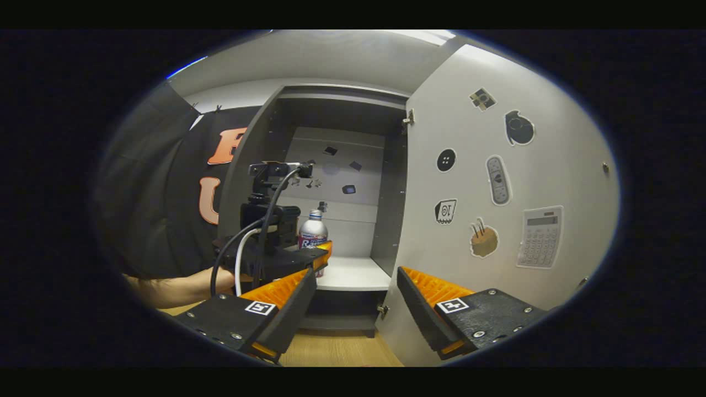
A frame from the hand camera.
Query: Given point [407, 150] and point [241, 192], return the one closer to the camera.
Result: point [241, 192]
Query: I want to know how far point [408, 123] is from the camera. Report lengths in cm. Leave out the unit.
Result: 38.8
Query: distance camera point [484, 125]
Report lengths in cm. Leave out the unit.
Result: 14.5
